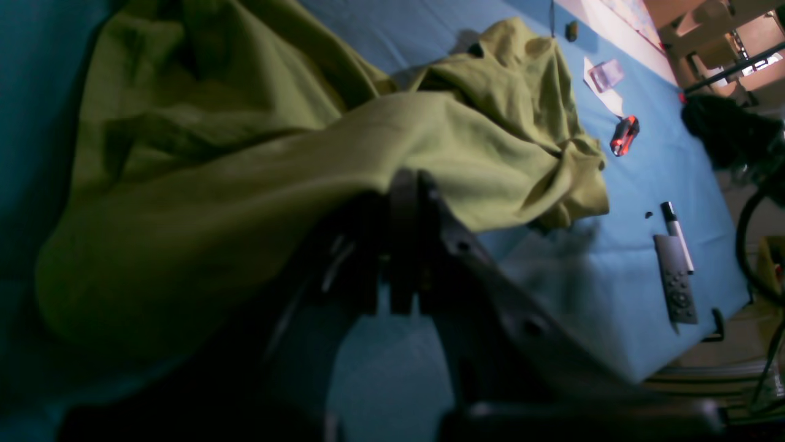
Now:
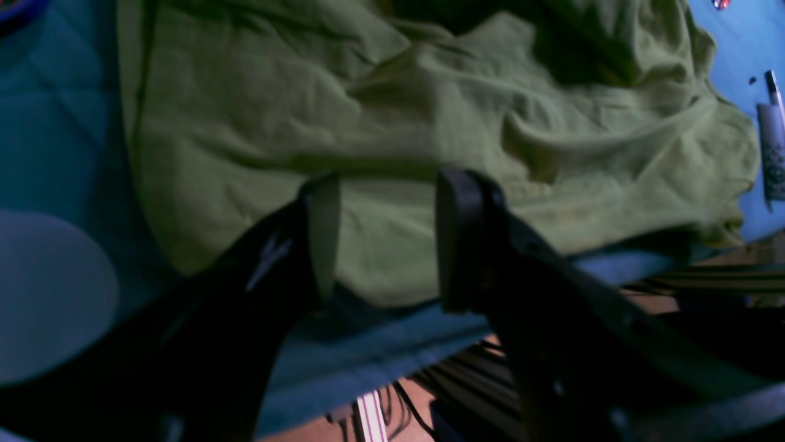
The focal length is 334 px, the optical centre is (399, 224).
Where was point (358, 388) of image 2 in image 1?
out of view
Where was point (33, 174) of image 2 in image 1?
out of view
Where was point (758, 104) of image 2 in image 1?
[655, 235]
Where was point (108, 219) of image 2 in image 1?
out of view
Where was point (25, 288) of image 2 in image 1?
out of view
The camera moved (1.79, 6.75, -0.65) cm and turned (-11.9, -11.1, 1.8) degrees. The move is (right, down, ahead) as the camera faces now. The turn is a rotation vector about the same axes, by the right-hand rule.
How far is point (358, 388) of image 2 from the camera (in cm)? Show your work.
In image 1: out of view, so can't triangulate
Estimated depth: about 21.6 cm
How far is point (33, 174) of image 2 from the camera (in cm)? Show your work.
In image 1: out of view, so can't triangulate
Estimated depth: about 16.7 cm
